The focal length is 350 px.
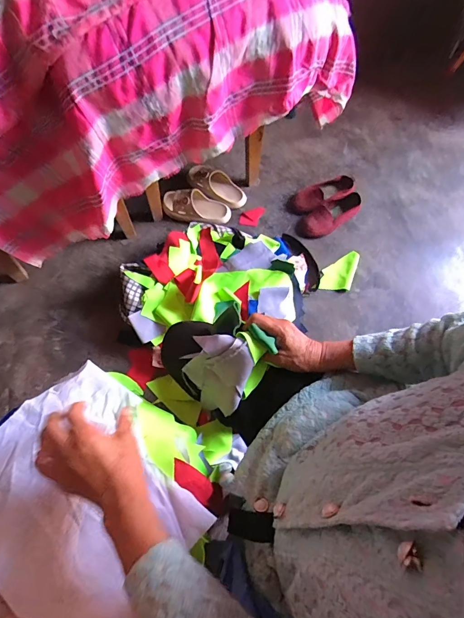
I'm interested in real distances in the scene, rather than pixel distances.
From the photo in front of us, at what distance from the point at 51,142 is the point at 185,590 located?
2.641ft

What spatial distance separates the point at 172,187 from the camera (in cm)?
118.1

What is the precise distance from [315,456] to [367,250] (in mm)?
921

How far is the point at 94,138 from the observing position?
71.4cm

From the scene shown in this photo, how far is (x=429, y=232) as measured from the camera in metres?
1.174

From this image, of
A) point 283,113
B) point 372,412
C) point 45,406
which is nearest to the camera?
point 372,412

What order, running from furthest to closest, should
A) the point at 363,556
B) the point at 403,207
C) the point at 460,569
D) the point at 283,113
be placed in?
the point at 403,207 → the point at 283,113 → the point at 363,556 → the point at 460,569

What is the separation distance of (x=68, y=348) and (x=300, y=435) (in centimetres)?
76.4

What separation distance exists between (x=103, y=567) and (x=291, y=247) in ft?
2.925

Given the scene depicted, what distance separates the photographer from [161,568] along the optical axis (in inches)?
12.14

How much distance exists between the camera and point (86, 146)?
72.3cm

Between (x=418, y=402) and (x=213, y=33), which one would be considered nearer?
(x=418, y=402)

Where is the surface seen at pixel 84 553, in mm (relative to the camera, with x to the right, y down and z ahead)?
(-168, 280, 392)

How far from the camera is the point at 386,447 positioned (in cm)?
26.6

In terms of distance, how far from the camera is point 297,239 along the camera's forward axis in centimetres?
111.7

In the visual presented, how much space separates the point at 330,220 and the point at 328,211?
2.9 centimetres

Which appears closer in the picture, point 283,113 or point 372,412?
point 372,412

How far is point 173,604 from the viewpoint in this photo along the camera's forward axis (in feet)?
0.943

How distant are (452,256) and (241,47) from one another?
87.3 cm

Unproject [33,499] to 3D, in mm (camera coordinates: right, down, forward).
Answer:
(-237, 230, 416)

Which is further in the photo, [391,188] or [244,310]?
[391,188]

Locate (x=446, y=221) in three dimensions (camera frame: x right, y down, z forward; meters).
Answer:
(0.716, -0.288, 1.185)

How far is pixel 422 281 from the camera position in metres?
1.099
